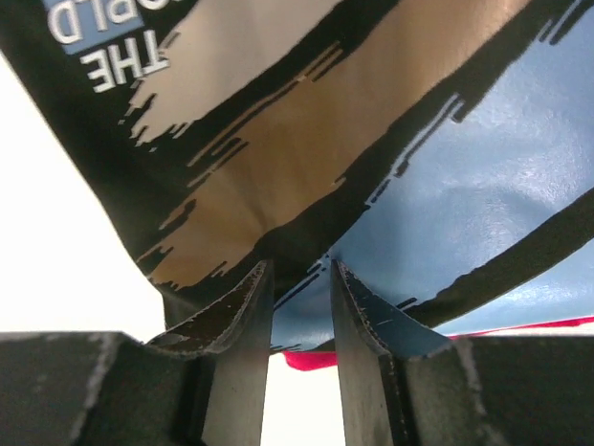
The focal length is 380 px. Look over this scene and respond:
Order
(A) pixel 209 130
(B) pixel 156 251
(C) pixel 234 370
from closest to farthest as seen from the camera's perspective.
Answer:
(C) pixel 234 370 → (A) pixel 209 130 → (B) pixel 156 251

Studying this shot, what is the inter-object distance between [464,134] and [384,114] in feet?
0.09

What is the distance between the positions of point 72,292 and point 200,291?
0.493ft

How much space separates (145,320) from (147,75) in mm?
180

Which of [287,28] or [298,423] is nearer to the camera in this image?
[287,28]

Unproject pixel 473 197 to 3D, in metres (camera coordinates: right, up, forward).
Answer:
(0.062, 0.009, 0.132)

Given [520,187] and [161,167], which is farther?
[161,167]

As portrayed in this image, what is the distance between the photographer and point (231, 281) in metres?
0.17

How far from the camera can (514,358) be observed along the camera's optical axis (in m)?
0.03

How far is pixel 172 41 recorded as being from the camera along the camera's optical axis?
0.441 feet

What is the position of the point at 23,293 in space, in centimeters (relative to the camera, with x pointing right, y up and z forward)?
(-20.8, -5.4, 28.6)

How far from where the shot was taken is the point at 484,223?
0.440ft

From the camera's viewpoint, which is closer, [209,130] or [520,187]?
[520,187]

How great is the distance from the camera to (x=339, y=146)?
0.14 meters

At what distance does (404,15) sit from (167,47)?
0.08m

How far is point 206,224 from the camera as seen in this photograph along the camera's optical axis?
0.539 feet

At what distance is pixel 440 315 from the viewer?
0.16 m

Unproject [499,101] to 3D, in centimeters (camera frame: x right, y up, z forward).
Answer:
(6.2, 3.7, 11.4)

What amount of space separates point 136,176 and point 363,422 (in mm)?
136

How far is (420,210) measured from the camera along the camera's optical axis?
0.450ft

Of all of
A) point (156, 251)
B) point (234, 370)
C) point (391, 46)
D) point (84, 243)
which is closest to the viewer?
point (234, 370)

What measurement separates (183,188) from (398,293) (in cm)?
10.0

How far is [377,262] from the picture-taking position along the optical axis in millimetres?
149
